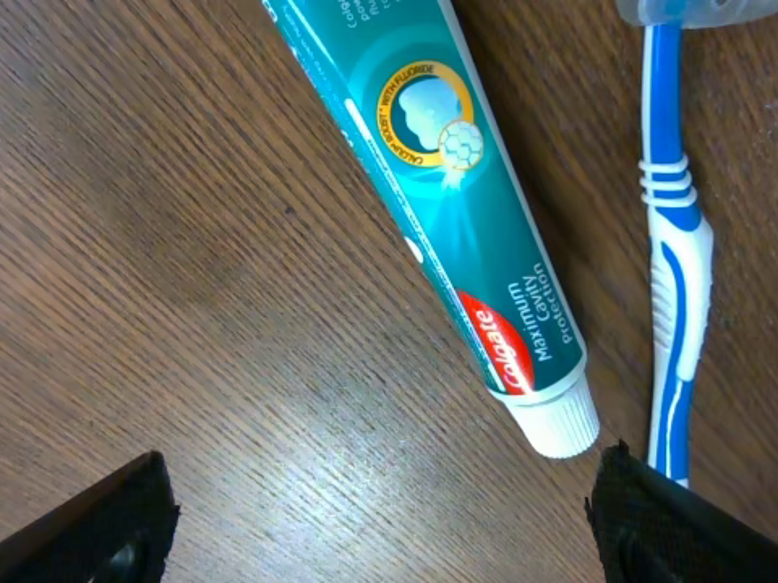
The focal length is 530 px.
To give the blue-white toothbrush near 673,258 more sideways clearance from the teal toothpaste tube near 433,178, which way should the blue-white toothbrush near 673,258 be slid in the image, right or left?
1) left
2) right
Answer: 2
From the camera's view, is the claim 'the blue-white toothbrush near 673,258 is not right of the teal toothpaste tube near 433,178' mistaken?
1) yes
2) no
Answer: 1
